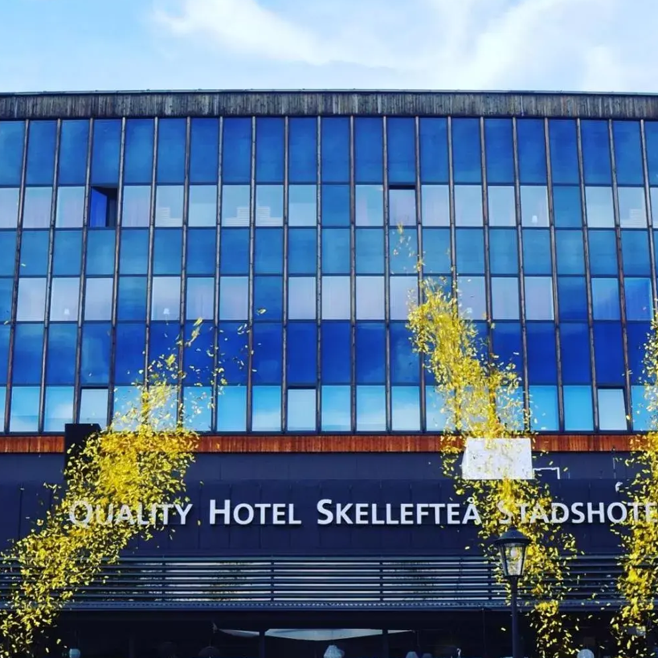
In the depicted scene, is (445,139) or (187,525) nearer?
(187,525)

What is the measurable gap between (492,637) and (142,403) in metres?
12.3

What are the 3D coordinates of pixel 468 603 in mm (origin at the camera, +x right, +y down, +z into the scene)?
(3346, 6588, 29756)

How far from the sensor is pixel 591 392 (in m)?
36.8

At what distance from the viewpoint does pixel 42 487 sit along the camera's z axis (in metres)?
32.5

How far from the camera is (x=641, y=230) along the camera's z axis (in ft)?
126

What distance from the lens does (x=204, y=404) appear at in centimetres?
3670

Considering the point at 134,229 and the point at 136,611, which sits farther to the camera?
the point at 134,229

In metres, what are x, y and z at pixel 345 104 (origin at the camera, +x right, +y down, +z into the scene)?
(0.51, -7.06, 39.32)

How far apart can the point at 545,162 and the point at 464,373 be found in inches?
289

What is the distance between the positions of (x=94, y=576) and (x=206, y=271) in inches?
424

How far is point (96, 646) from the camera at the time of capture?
3107cm

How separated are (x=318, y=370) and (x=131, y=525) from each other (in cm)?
788

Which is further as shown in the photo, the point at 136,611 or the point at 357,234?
the point at 357,234

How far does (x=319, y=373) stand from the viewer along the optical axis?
37.0 m

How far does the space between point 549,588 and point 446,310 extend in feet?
32.8

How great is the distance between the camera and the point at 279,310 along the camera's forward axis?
1471 inches

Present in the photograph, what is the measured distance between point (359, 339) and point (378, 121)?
7213 millimetres

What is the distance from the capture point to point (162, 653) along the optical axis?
3129cm

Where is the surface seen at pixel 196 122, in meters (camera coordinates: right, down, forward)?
(-4.19, -6.52, 39.45)

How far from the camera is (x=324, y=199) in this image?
38.4 metres
